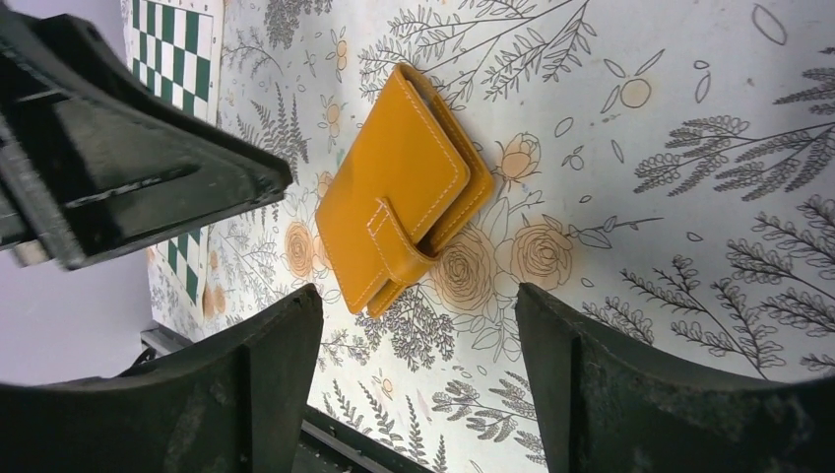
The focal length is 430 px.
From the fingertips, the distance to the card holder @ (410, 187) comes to 55mm.
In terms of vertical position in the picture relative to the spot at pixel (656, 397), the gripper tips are further up.
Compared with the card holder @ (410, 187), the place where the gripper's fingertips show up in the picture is lower.
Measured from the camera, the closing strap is 185mm away.
